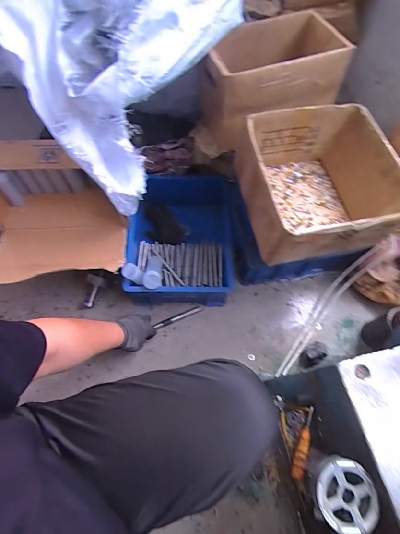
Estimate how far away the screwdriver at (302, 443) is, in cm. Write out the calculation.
Edge pixels: (309, 407), (298, 481)
True size across the view ≈ 18.6 cm
Size in the image = √((309 - 298)² + (481 - 407)²) = 75 px
Focal length ≈ 290 px
Depth = focal length · true size / size in the image = 290 · 18.6 / 75 = 71.9 cm
